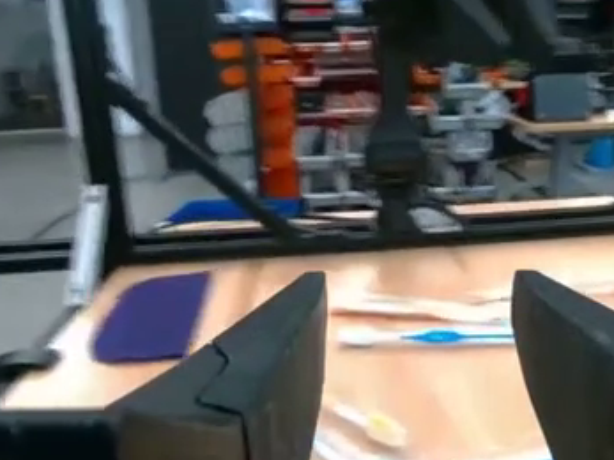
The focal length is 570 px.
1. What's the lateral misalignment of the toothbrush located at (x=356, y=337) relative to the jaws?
Left: 1.6 cm.
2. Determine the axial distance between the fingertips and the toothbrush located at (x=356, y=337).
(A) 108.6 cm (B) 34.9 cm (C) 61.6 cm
B
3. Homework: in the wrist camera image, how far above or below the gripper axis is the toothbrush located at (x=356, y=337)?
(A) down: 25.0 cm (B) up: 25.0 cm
A
